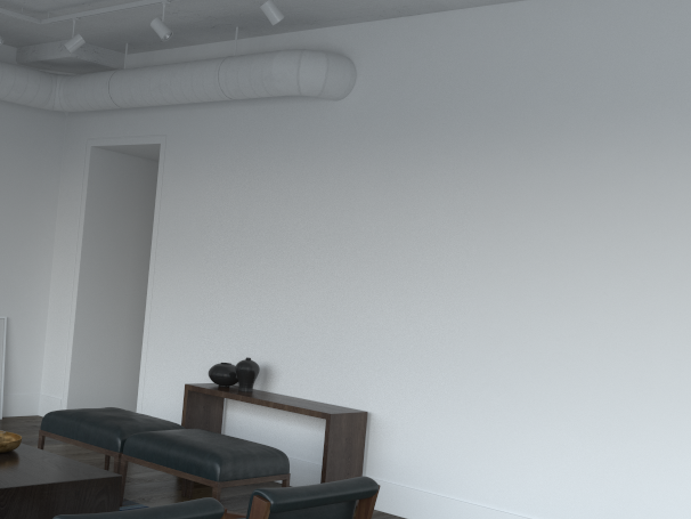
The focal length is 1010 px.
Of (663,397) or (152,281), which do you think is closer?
(663,397)

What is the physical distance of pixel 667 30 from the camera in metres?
5.61

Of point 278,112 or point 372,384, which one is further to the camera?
point 278,112

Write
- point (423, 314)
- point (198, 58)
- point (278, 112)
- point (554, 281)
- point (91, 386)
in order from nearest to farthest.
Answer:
1. point (554, 281)
2. point (423, 314)
3. point (278, 112)
4. point (198, 58)
5. point (91, 386)

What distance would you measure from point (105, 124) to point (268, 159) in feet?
6.63

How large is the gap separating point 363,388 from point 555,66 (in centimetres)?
237

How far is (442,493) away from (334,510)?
2.52 m

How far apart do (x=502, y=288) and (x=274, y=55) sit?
224 centimetres

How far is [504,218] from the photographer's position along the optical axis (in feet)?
20.2

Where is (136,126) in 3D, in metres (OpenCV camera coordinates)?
(-1.76, -1.12, 8.39)

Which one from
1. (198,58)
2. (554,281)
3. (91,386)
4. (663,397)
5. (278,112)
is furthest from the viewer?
(91,386)

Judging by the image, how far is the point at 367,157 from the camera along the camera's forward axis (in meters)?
6.83

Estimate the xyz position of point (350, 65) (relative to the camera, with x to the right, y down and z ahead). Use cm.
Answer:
(3, -132, 691)

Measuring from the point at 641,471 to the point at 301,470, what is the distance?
2.39 m

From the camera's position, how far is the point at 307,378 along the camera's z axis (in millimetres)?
7021

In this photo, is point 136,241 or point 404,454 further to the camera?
point 136,241

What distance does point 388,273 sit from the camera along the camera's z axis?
6654mm

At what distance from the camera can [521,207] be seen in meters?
6.08

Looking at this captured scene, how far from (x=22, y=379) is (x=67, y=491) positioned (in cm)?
446

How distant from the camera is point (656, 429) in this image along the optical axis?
5494 millimetres

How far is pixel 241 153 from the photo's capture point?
7585 millimetres

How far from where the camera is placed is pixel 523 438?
19.6 ft

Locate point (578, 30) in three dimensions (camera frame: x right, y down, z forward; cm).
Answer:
(134, -132, 593)
